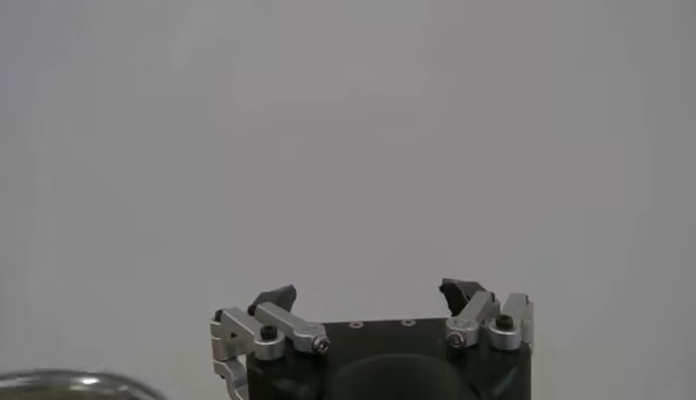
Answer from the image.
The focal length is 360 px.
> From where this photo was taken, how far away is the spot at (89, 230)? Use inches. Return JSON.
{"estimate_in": 17.1}
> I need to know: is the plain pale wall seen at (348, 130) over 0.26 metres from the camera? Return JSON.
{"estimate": true}
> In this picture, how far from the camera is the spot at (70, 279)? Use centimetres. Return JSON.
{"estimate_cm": 44.3}
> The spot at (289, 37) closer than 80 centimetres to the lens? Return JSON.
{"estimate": true}
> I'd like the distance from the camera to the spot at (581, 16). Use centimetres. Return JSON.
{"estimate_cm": 31.9}
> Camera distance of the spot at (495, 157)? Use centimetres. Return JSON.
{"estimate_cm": 33.4}
